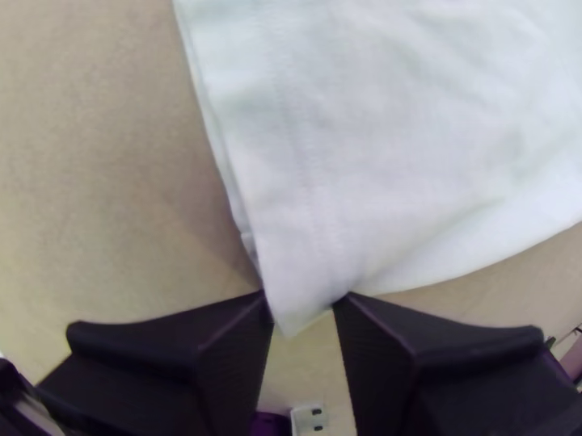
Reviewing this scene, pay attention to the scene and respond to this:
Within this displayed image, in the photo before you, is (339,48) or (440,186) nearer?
(339,48)

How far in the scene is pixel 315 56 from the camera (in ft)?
0.25

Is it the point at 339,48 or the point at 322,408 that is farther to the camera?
the point at 322,408

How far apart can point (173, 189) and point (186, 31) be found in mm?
54

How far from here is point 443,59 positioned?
0.250 ft

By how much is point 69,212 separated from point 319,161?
0.341 ft

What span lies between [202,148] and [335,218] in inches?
1.99

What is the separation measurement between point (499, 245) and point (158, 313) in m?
0.17

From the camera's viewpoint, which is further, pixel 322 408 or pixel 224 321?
pixel 322 408

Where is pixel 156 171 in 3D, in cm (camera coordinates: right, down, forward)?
(-4.7, -1.6, 8.8)

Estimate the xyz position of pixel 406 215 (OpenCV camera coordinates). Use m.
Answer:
(0.042, -0.001, 0.096)

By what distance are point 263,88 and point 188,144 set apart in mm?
30

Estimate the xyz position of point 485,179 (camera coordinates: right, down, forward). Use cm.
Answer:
(8.2, -1.7, 9.7)

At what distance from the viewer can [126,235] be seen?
0.319 ft

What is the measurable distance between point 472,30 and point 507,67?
0.02 metres

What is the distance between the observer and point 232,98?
7.8 cm

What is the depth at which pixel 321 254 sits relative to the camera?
9.8cm

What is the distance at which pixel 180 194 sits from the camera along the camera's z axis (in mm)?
93

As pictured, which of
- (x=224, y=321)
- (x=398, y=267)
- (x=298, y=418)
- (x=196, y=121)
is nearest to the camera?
(x=224, y=321)

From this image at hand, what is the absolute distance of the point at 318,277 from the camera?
0.10 m

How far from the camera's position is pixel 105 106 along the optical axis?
0.246 feet

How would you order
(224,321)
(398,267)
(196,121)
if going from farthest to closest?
(398,267), (196,121), (224,321)

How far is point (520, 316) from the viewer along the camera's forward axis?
0.528 ft
